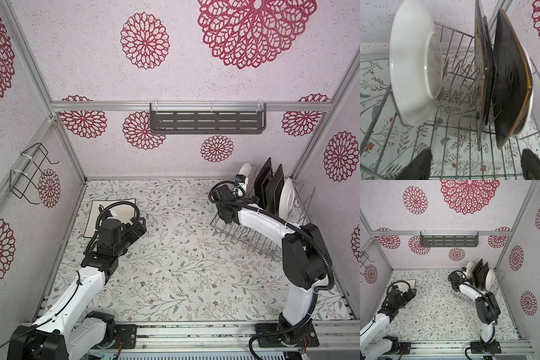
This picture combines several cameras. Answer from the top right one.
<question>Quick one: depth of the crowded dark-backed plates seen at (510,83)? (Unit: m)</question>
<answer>0.160 metres</answer>
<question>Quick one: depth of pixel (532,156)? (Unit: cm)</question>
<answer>7.2 centimetres</answer>
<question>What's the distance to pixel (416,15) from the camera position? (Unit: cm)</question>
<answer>17.4 centimetres</answer>
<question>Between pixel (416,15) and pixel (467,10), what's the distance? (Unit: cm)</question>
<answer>28.7 centimetres</answer>
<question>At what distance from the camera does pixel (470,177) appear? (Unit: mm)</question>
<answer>242 millimetres</answer>
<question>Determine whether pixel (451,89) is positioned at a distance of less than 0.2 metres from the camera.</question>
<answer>No</answer>
